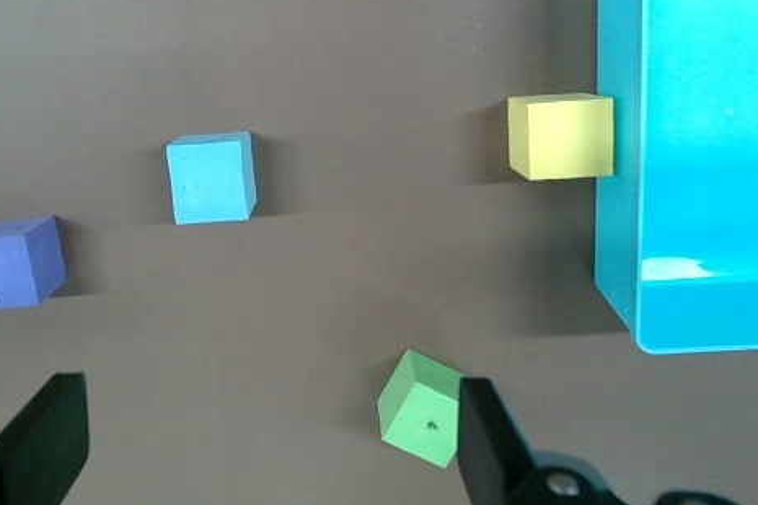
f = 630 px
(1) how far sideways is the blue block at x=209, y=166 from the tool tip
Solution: left: 0.071 meters
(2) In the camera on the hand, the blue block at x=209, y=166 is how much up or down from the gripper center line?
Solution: up: 0.019 meters
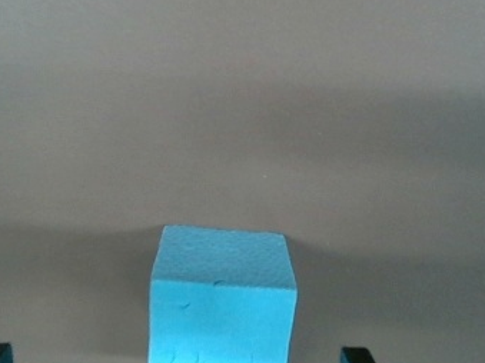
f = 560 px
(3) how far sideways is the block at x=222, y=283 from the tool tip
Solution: right: 0.013 meters
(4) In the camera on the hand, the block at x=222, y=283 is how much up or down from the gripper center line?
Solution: up: 0.004 meters
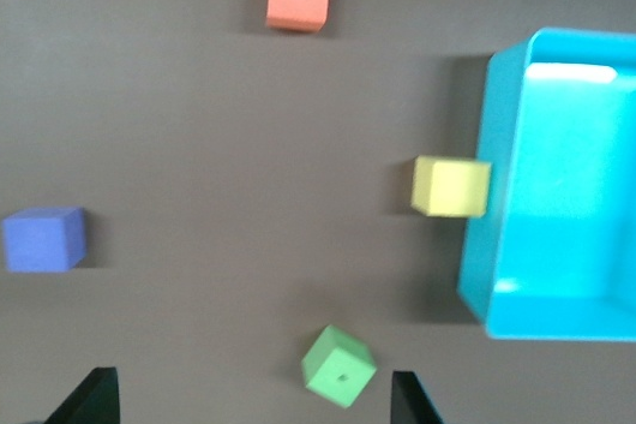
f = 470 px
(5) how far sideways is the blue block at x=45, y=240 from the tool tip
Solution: left: 0.249 meters
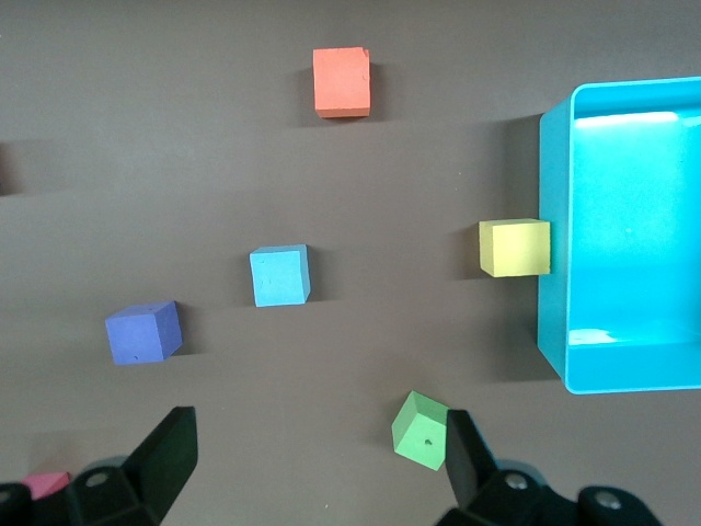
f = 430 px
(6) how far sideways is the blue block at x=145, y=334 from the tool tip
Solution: left: 0.235 meters
